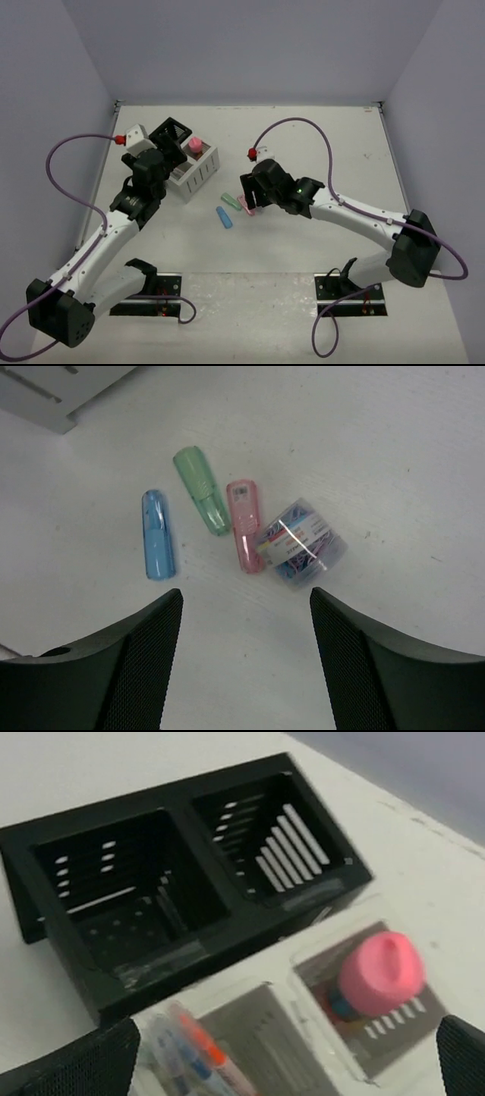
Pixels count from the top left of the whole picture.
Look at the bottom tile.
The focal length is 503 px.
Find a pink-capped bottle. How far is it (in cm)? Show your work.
Location: (381, 971)
Edges: (356, 948), (387, 1012)
Size in pixels = √((387 - 356)² + (1012 - 948)²) = 71 px
Real size ≈ 4.0 cm
Distance from the camera = focal length × real size / size in pixels = 503 × 4.0 / 71 = 28.3 cm
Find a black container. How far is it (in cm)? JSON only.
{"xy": [172, 877], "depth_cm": 31.7}
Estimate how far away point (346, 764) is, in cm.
55.4
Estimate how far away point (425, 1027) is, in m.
0.315
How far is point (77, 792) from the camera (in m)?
0.412
